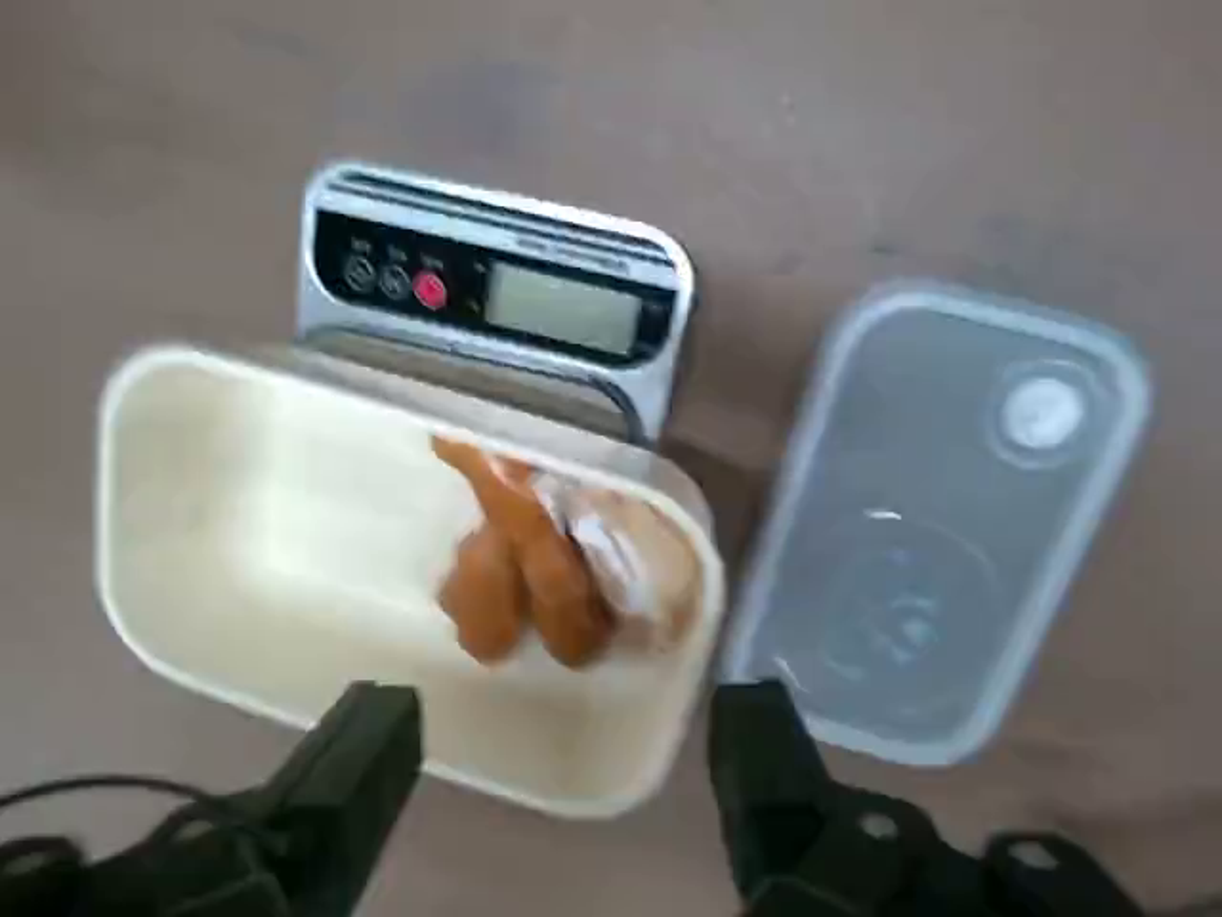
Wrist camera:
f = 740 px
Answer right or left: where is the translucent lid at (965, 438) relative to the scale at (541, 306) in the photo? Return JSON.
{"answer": "right"}

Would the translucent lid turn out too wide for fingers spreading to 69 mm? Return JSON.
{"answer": true}

